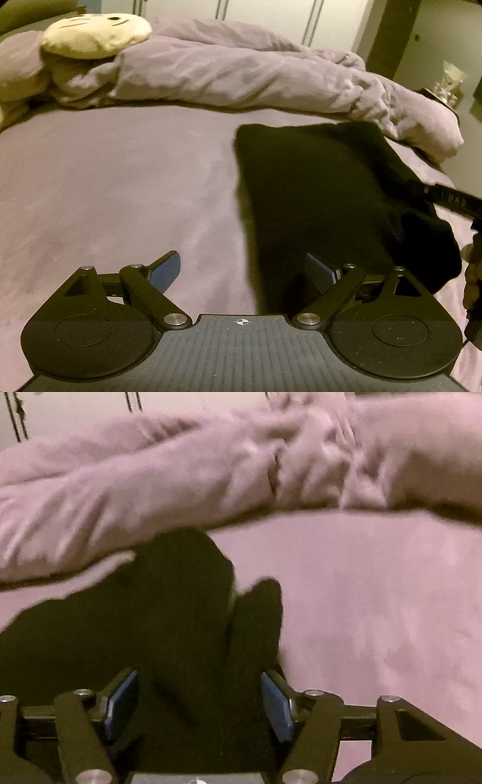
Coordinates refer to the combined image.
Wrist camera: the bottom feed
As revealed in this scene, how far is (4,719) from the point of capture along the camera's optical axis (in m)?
0.067

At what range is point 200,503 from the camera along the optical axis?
1.651ft

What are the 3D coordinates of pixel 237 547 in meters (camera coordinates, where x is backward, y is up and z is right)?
(-0.474, 0.055, -0.005)

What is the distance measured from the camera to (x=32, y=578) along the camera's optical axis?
1.624ft

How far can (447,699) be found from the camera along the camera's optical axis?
0.226 metres

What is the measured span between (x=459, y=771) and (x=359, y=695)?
0.669 ft

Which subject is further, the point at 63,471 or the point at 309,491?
the point at 63,471

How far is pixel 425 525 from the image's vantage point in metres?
0.443

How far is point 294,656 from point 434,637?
0.133m

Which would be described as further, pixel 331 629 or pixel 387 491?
pixel 387 491

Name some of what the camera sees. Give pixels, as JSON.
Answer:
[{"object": "garment", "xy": [184, 616]}]

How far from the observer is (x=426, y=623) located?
0.976ft

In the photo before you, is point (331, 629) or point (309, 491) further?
point (309, 491)

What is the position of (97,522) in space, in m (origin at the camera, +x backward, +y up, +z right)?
(-0.486, 0.100, -0.212)

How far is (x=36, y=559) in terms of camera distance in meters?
0.476

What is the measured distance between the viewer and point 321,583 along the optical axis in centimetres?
37.6

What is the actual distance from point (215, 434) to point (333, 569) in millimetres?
298

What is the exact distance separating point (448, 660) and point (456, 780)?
0.247 meters
